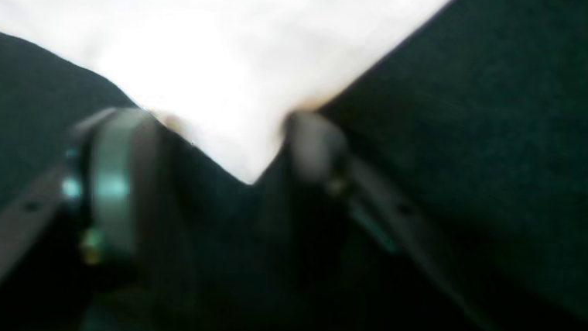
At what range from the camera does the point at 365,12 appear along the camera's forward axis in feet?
0.34

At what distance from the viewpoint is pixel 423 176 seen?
0.11m

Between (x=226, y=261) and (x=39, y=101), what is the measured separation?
0.09 metres

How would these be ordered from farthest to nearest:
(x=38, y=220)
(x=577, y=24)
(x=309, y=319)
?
1. (x=309, y=319)
2. (x=577, y=24)
3. (x=38, y=220)

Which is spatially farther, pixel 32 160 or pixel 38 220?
pixel 32 160

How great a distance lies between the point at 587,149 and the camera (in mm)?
103

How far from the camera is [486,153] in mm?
108

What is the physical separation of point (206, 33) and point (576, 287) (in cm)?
10.6

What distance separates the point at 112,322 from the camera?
0.15 meters

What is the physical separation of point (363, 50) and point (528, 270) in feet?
0.22

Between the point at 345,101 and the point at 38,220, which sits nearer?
the point at 38,220

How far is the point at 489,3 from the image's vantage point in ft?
0.33

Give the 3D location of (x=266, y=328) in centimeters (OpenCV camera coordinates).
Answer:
(-0.9, 5.3, 13.8)

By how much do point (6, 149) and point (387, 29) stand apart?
13.8 cm

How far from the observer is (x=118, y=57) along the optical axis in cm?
10.7

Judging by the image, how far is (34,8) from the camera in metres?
0.11

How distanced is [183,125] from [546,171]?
3.34 inches

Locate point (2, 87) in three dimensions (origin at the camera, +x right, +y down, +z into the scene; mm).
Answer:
(-104, -28, 136)

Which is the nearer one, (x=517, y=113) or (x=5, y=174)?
(x=517, y=113)

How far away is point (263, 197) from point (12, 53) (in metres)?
0.10

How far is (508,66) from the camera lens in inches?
4.00

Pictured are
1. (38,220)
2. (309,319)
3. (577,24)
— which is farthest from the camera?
(309,319)

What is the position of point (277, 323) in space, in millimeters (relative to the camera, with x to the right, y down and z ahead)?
(-6, 51, 136)
